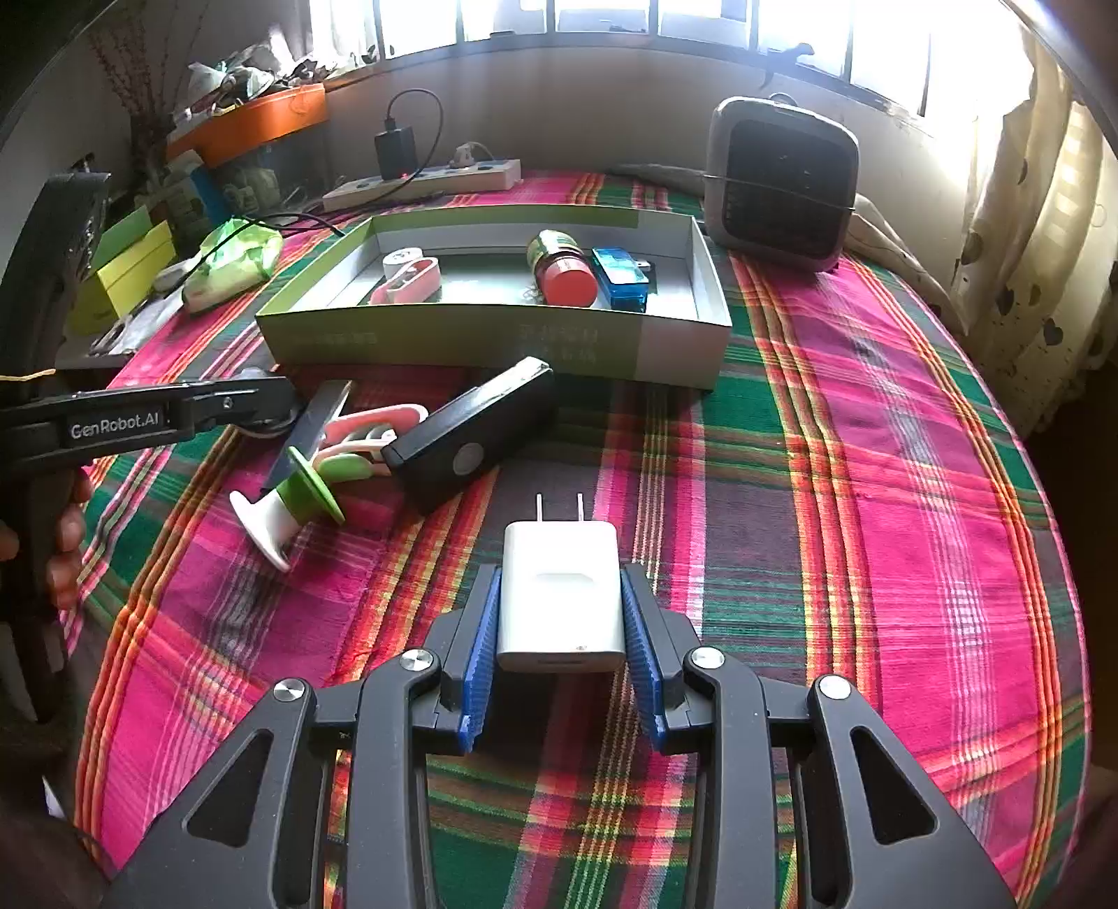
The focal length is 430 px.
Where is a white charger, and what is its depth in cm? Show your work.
Position in the image: (560, 573)
Edges: (501, 583), (619, 583)
Apparent span = 619 - 501 = 118 px
True span ≈ 3.1 cm
Depth = focal length · true span / apparent span = 430 · 3.1 / 118 = 11.3 cm
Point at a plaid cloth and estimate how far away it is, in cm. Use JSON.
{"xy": [847, 509], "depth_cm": 14.1}
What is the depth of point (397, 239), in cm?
28.3
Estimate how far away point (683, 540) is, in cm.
13.8
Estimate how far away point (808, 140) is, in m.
0.195
